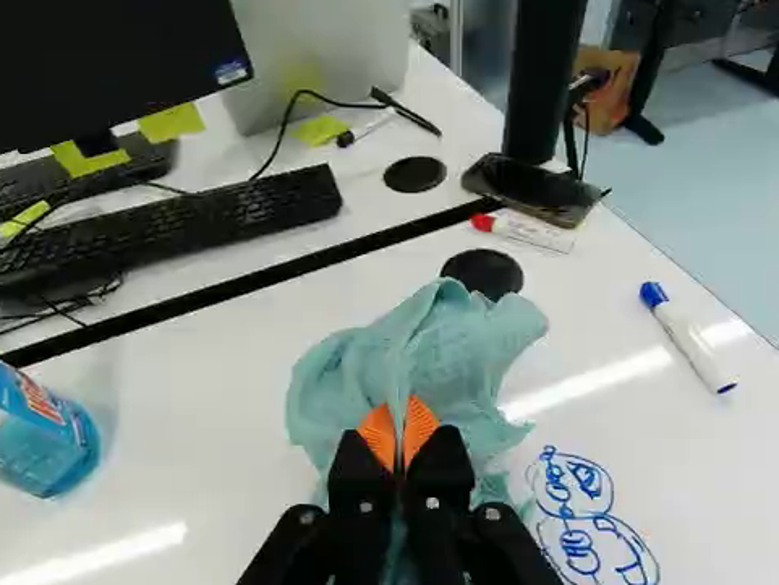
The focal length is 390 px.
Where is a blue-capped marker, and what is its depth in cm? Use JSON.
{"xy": [681, 331], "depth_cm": 34.5}
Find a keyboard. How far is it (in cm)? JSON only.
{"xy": [44, 261], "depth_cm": 46.4}
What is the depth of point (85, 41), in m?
0.37
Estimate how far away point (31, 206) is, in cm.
56.7
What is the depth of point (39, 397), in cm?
30.6
